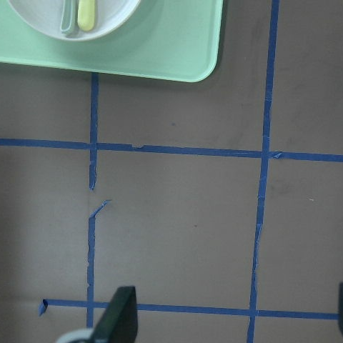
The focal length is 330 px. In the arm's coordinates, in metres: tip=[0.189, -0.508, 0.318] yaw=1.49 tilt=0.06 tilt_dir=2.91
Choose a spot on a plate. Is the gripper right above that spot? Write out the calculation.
Plate: at (117, 15)
Going straight down, the gripper lands at: (219, 203)
Offset right in the image ≈ -0.133 m
Offset up in the image ≈ 0.260 m
Image right, in the arm's axes = (cos(yaw), sin(yaw)) = (cos(1.49), sin(1.49)) = (0.081, 0.997)
Image up, in the arm's axes = (-sin(yaw), cos(yaw)) = (-0.997, 0.081)
Move = offset right × image right + offset up × image up = -0.133 × (0.081, 0.997) + 0.260 × (-0.997, 0.081) = (-0.270, -0.112) m
Target = tip + move = (0.189, -0.508) + (-0.270, -0.112) = (-0.081, -0.620) m
Length of the move = √((-0.270)² + (-0.112)²) = 0.292 m
Lined up (within 0.02 m)? 0.292 ≥ 0.02, so no
